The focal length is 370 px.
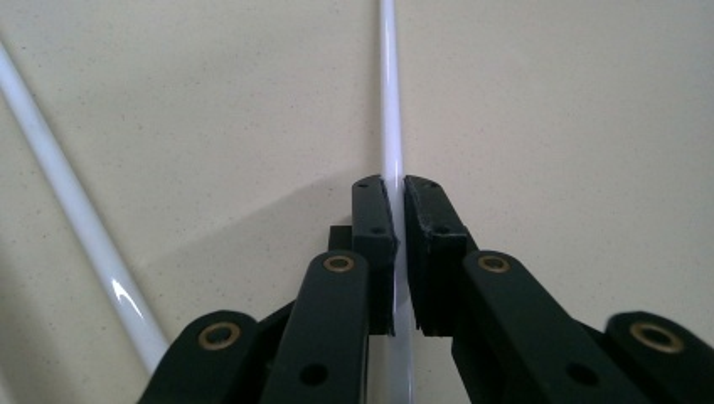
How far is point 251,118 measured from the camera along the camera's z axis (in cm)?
11.5

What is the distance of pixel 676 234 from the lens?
146mm

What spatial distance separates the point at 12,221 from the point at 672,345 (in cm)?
13.9

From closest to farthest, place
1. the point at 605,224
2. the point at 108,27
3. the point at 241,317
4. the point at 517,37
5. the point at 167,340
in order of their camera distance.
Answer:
the point at 241,317
the point at 167,340
the point at 108,27
the point at 605,224
the point at 517,37

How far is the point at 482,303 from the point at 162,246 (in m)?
0.081

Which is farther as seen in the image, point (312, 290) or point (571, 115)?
point (571, 115)

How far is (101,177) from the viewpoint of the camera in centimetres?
9.9

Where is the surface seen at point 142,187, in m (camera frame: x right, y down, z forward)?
(-0.060, -0.004, 0.101)

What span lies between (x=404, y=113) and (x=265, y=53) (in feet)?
0.172

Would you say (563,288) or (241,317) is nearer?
(241,317)

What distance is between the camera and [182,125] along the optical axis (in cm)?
10.9

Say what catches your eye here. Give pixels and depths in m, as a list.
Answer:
- thin white chopstick (391, 127): 0.127 m

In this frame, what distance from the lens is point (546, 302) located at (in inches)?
2.42

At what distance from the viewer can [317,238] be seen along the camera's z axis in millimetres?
108

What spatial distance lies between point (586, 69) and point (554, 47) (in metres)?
0.018

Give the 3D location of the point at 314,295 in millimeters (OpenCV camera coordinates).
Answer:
(-7, 16, 63)

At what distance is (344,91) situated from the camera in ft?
0.417

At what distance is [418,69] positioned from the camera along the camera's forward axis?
13.8 centimetres
